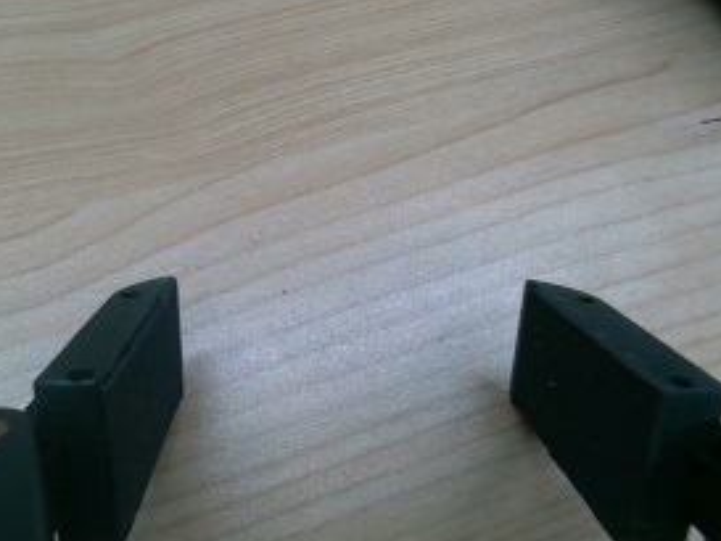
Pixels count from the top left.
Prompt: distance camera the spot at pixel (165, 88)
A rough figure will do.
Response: around 14 cm

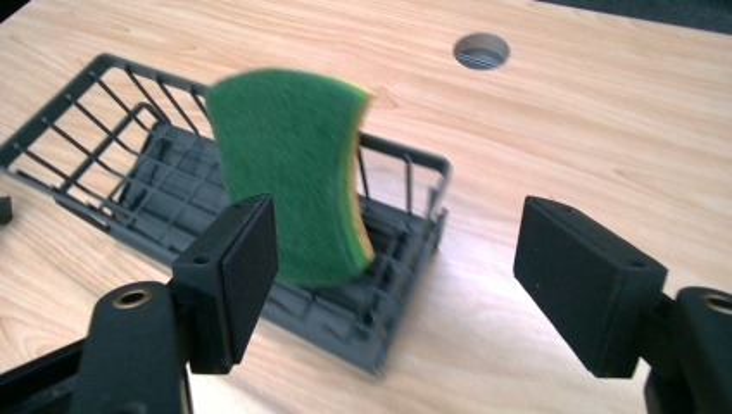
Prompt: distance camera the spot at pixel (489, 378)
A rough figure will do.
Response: around 22 cm

